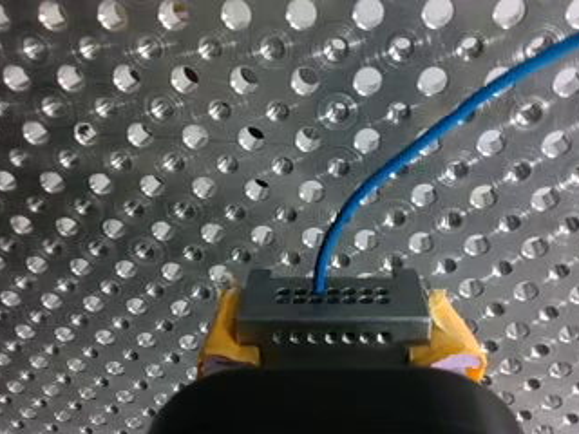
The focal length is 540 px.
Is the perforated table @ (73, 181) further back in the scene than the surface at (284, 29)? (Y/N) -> Y
